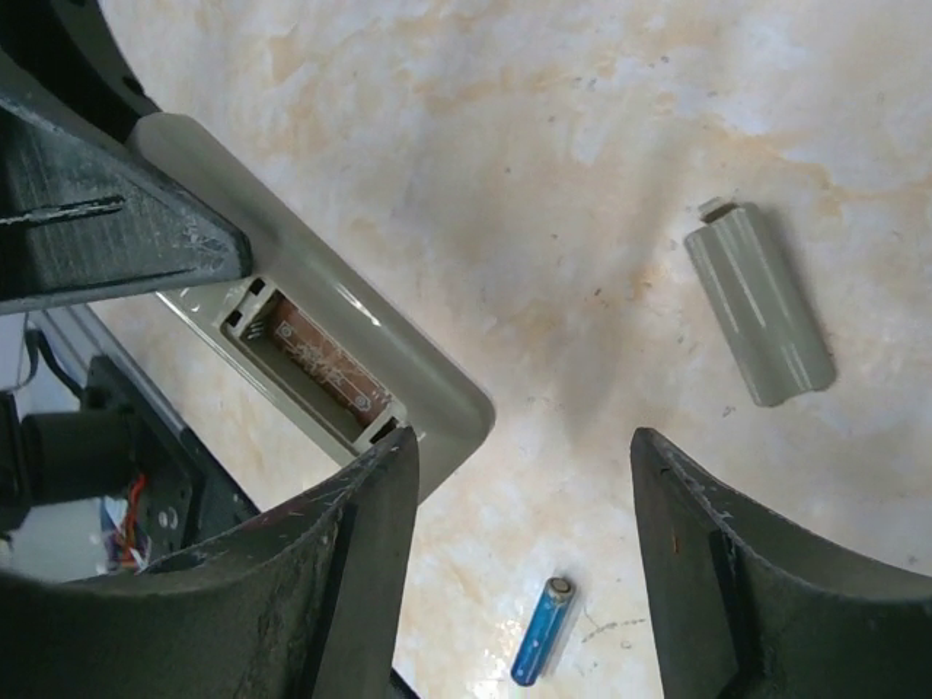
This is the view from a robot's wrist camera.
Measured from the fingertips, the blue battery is 9.7 centimeters away.
